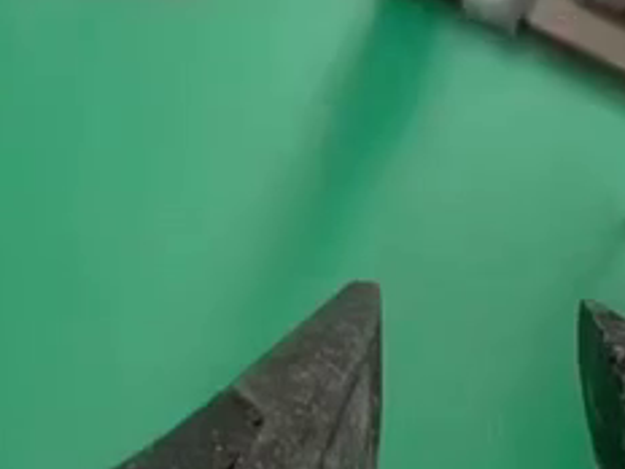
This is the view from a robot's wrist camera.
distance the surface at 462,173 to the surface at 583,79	290 millimetres
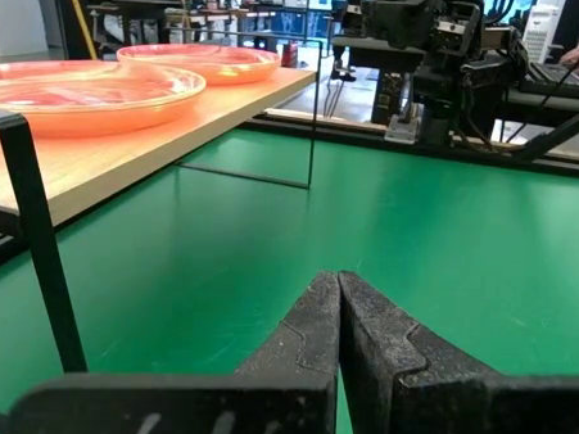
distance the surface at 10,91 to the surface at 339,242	295 millimetres
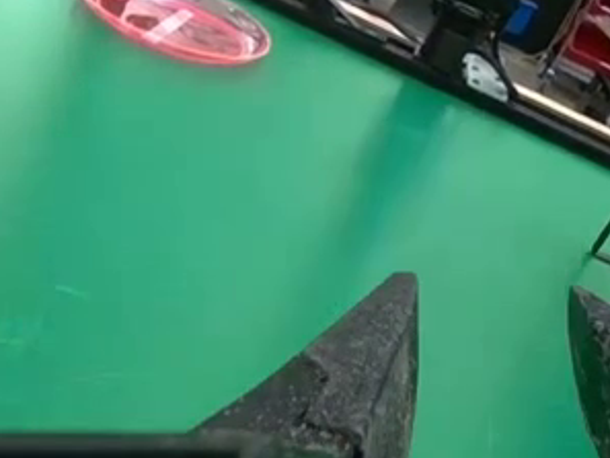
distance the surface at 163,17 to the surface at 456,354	372 millimetres
